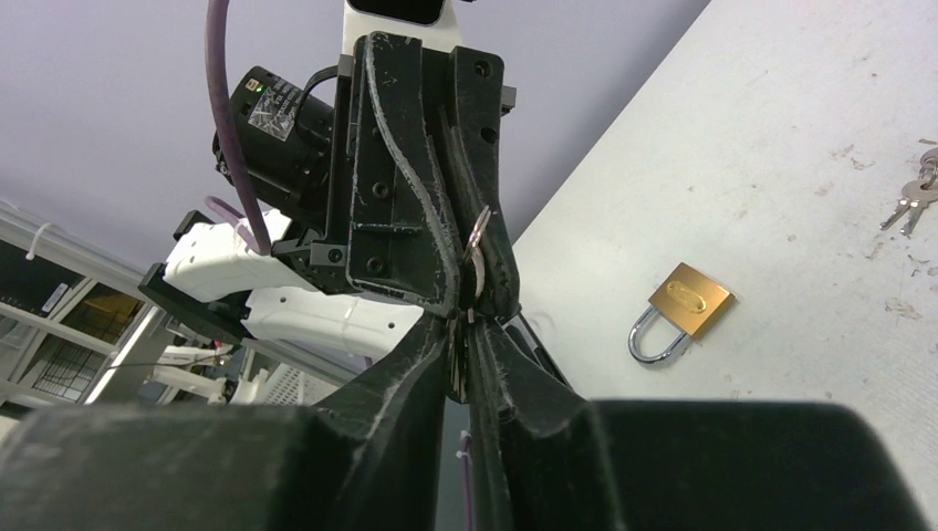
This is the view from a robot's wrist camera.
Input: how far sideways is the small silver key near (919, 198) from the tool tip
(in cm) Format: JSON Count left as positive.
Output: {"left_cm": -32.9}
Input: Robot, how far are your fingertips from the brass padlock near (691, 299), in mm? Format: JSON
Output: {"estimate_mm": 352}
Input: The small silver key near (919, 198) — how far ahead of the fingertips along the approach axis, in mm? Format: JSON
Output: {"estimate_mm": 172}
